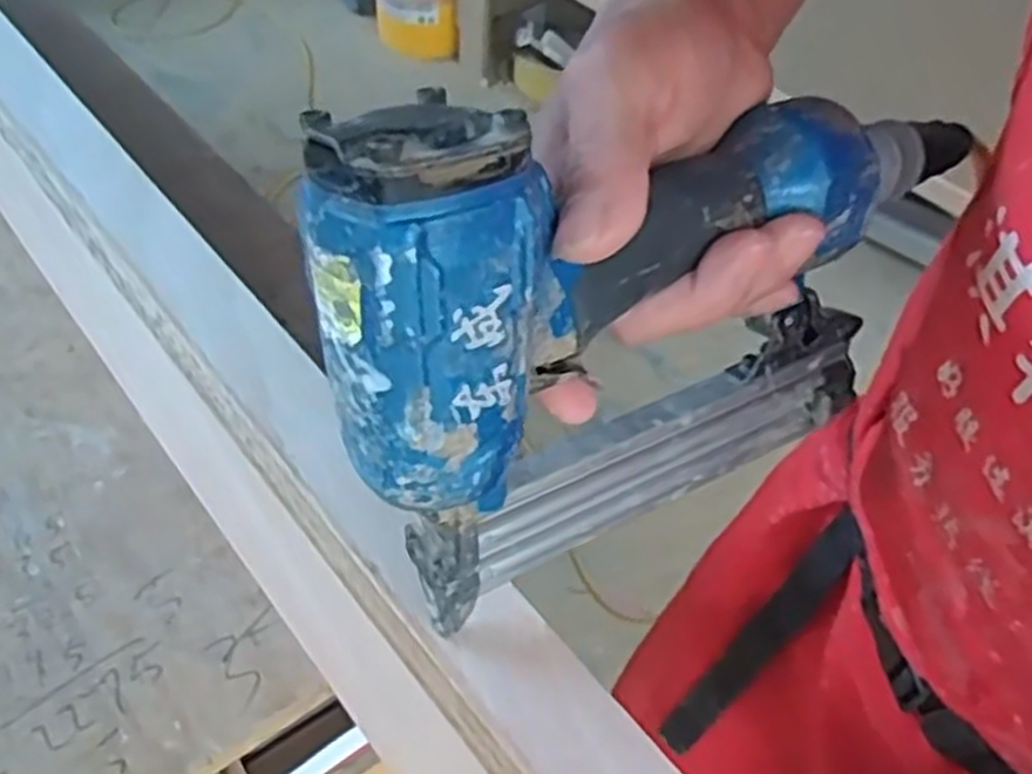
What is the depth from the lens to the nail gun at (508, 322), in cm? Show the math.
Opposite edges: (304, 150), (980, 150)
Real span across the view ≈ 22.1 cm
Span in the image = 980 - 304 = 676 px
Focal length ≈ 930 px
Depth = focal length · real span / span in the image = 930 · 22.1 / 676 = 30.4 cm
